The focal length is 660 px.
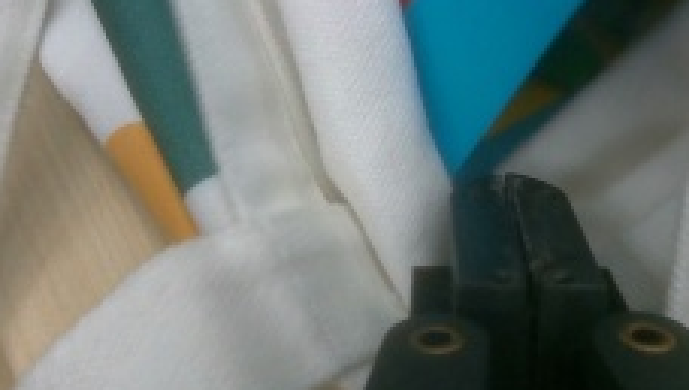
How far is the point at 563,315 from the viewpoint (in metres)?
0.07

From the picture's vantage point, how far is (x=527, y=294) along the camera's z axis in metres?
0.08

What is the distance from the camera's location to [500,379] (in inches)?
3.04

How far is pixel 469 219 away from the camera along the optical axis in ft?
0.31

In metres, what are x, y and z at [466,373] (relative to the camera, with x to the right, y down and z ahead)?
(0.012, 0.018, 0.065)

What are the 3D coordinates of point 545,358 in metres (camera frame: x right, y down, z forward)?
(0.024, 0.019, 0.076)

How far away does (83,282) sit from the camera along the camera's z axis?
183 mm

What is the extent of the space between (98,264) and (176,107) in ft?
0.16

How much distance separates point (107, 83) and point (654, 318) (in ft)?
0.52

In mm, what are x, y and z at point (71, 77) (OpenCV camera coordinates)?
(-74, -32, 192)

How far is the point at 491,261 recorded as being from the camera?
0.08 metres

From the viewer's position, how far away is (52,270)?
0.608 ft

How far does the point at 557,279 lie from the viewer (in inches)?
2.99

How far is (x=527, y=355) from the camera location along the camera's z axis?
0.08 m
